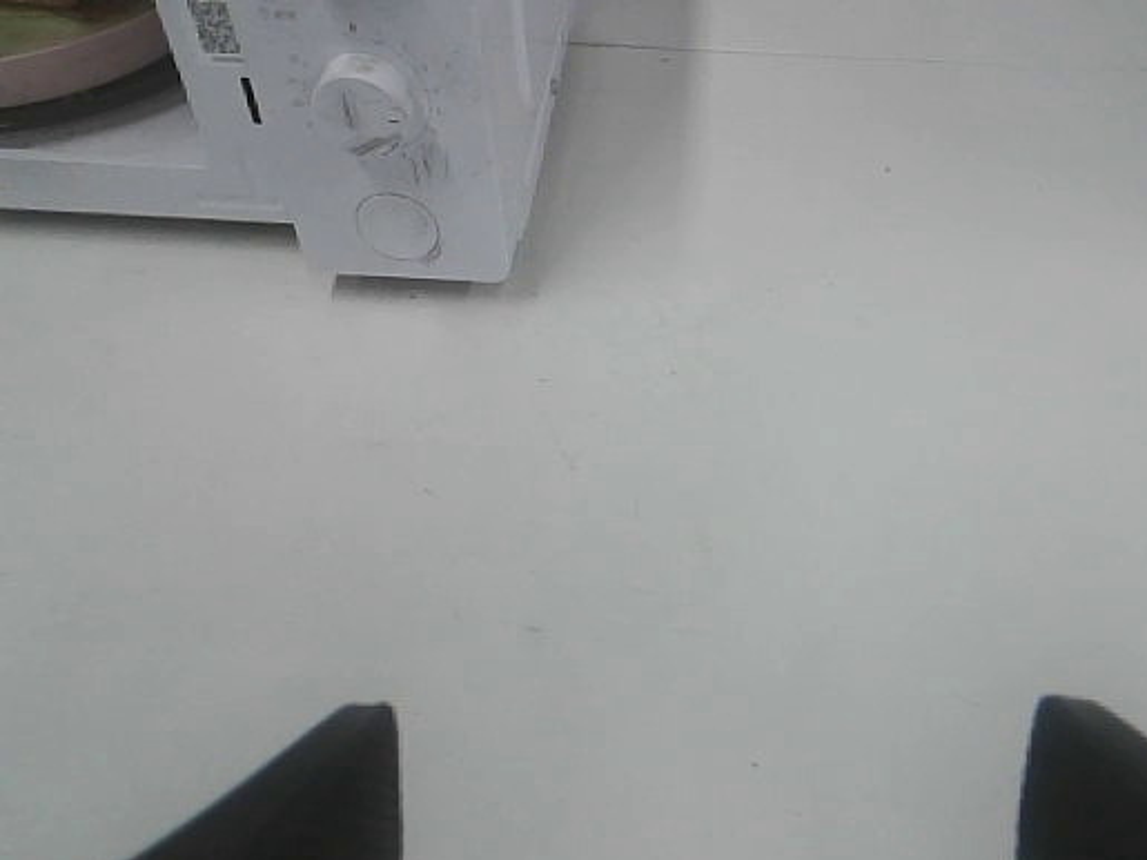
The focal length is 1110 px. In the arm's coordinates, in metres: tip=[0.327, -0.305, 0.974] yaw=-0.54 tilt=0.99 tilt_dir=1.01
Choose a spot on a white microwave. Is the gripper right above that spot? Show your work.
White microwave: at (373, 123)
Where the gripper would land: below the image
Error right in the image: about -0.119 m
Error up in the image: about 0.327 m
Image right, in the arm's axes = (cos(yaw), sin(yaw)) = (cos(-0.54), sin(-0.54)) = (0.858, -0.514)
Image up, in the arm's axes = (-sin(yaw), cos(yaw)) = (0.514, 0.858)
Move = error right * image right + error up * image up = -0.119 * (0.858, -0.514) + 0.327 * (0.514, 0.858) = (0.066, 0.342) m
Target = tip + move = (0.327, -0.305) + (0.066, 0.342) = (0.393, 0.037) m
Length of the move = sqrt(0.066^2 + 0.342^2) = 0.348 m
Lined up (within 0.02 m)? 0.348 >= 0.02, so no
